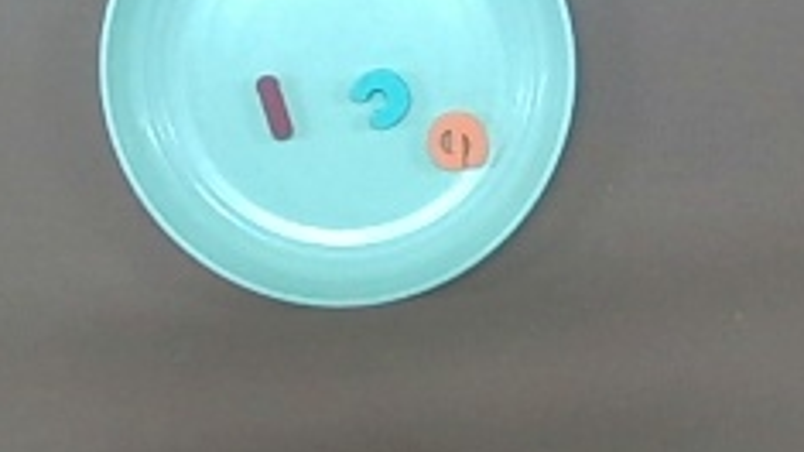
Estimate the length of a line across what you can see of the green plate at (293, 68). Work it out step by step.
True span ≈ 19.8 cm
Edges: (100, 68), (576, 68)
Span in pixels = 576 - 100 = 476 px
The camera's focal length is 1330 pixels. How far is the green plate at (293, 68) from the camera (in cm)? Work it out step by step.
Depth = focal length · true span / span in pixels = 1330 · 19.8 / 476 = 55.3 cm
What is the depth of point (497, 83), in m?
0.567
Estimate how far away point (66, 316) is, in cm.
59.2
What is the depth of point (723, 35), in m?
0.570
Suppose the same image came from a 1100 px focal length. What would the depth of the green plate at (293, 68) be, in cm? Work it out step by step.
Depth = focal length · true span / span in pixels = 1100 · 19.8 / 476 = 45.8 cm
